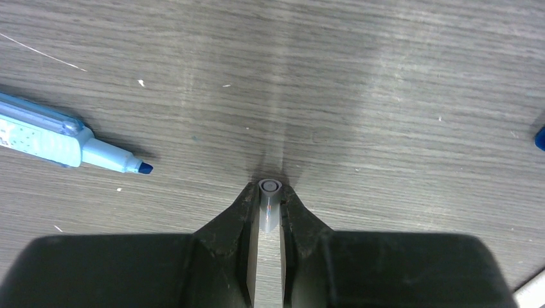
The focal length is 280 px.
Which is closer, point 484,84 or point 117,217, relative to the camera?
point 484,84

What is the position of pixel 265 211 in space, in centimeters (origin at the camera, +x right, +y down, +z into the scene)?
(-0.3, 2.9, 14.2)

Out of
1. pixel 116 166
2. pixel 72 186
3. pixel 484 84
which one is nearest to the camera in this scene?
pixel 484 84

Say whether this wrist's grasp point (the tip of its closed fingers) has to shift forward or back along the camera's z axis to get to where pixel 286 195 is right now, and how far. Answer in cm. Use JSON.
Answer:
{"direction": "back", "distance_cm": 2.7}

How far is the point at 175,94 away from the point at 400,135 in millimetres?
101

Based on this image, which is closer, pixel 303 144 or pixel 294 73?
pixel 294 73

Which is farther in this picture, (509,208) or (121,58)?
(509,208)

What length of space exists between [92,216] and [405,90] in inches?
7.59

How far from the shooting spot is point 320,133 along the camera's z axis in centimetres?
12.7

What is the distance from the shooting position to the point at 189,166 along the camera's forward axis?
144 millimetres

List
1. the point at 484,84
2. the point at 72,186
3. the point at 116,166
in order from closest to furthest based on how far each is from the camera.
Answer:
1. the point at 484,84
2. the point at 116,166
3. the point at 72,186

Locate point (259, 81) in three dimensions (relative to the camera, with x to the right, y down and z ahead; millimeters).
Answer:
(-5, -30, 114)

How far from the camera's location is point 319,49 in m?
0.104

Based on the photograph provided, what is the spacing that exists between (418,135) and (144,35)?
12.2 centimetres

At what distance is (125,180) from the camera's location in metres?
0.154

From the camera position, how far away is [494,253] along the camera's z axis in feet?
0.570

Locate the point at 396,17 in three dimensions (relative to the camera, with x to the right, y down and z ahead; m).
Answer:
(0.043, -0.048, 0.096)

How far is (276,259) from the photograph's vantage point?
19.3 centimetres

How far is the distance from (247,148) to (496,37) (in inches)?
4.20

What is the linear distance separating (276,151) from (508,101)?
0.099 meters

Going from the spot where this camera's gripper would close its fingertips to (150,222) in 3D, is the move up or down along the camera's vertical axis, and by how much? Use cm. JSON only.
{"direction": "down", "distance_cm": 2.5}

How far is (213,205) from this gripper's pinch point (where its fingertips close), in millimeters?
36

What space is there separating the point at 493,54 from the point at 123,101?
0.495 feet

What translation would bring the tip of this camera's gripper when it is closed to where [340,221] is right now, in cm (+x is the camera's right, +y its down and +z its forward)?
(4.2, 2.1, 1.4)

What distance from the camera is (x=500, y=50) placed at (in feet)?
0.329

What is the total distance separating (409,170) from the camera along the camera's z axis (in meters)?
0.137

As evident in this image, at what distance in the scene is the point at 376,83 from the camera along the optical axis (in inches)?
4.36
